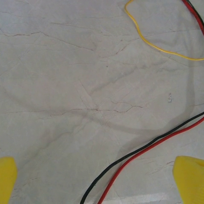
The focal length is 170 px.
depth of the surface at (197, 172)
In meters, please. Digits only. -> 0.076
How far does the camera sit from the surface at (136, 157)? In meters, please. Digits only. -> 0.174
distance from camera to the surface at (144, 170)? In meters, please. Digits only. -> 0.173
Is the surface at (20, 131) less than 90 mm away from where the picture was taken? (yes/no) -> No.
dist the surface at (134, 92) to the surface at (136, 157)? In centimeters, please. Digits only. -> 7.0
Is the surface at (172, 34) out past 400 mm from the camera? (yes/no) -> No.
